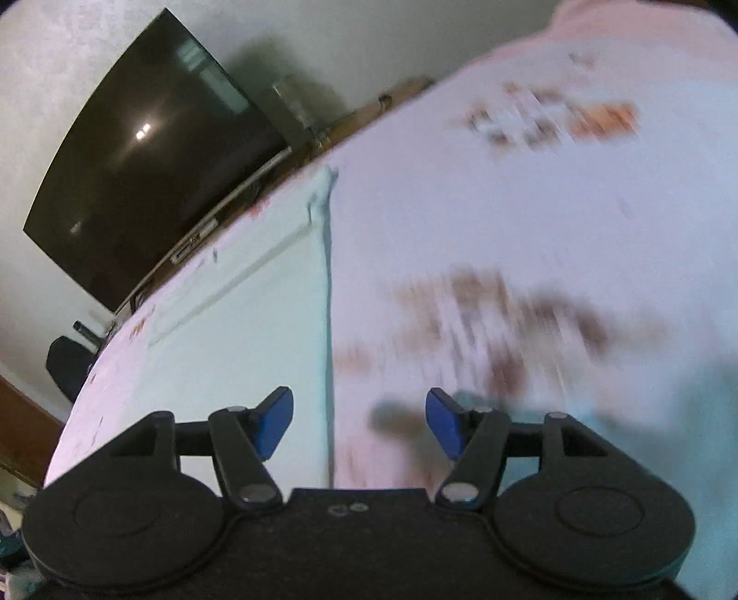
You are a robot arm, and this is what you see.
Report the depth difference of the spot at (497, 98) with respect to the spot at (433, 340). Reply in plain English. Looks like 160 millimeters.
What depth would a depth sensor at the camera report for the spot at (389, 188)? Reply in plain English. It's roughly 345 millimeters from the lens.
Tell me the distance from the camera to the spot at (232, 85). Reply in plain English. About 822 millimeters.
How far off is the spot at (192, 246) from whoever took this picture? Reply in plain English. It's about 1194 millimeters away.
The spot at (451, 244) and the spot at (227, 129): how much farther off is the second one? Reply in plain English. It's 687 millimeters farther away.
